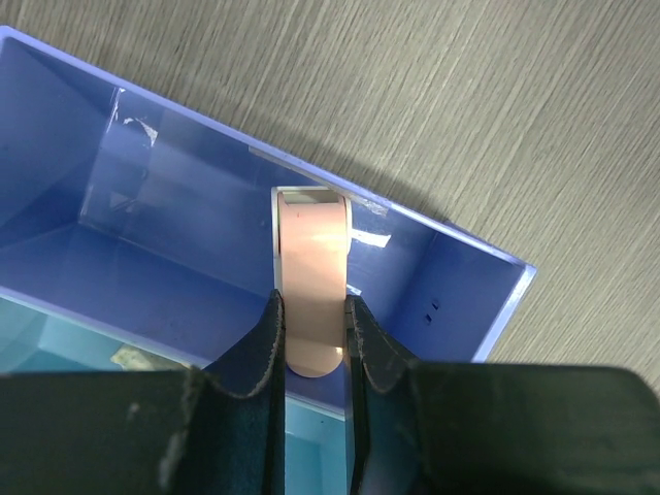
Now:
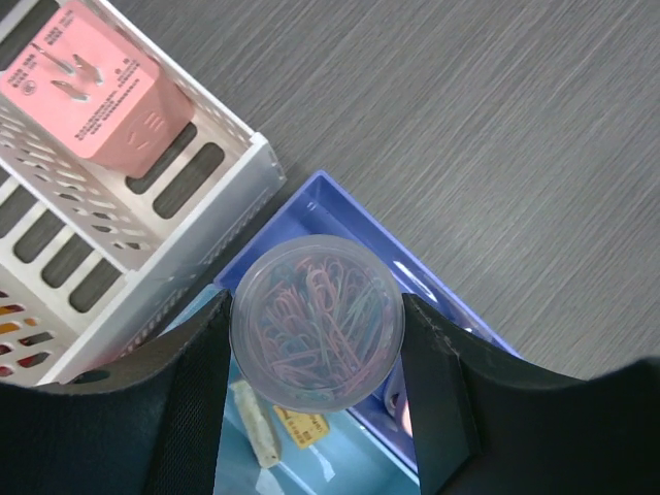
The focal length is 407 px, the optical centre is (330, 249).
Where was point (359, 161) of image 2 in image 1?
[191, 16]
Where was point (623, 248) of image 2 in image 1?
[616, 38]
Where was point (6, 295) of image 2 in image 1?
out of view
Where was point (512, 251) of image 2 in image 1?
[451, 91]
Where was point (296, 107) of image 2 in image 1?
out of view
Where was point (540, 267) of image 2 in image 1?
[497, 103]
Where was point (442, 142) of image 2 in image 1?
out of view
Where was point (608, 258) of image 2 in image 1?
[595, 61]
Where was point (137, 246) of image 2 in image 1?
out of view
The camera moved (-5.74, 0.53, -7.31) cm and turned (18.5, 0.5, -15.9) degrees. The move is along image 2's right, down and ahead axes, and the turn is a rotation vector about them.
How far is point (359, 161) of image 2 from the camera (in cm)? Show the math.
In image 1: (191, 16)
Lens distortion: small
Without the rotation = (191, 16) rotated by (-18.5, -0.5, 15.9) degrees = (249, 141)
Parallax in x = 249 − 359 = -110 px
Pixels from centre = 249 − 330 = -81 px
Depth = (focal length × move right − pixels from centre × move ahead) / parallax = (407 × (-5.74) − (-81) × (-7.31)) / (-110) = (-2336.18 − 592.11) / (-110) = -2928.29 / (-110) = 26.6 cm
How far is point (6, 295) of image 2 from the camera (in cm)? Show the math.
In image 1: out of view, so can't triangulate
Depth ≈ 23.8 cm
